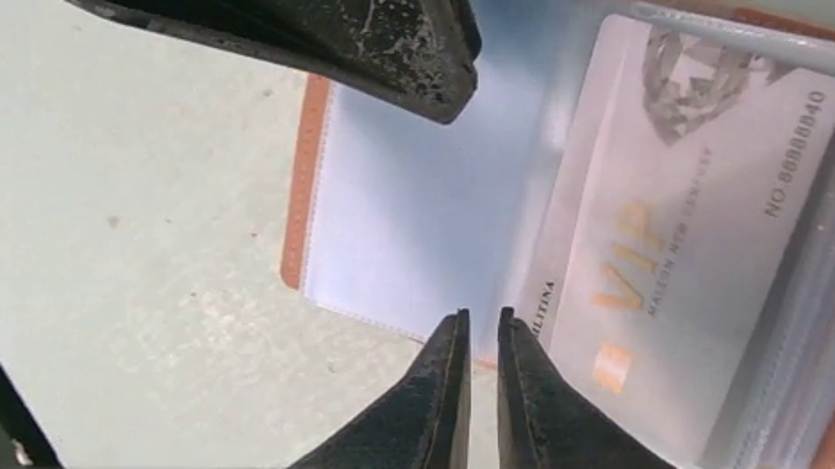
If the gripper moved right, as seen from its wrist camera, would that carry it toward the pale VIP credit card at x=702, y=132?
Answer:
yes
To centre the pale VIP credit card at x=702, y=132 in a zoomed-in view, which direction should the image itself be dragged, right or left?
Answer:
left
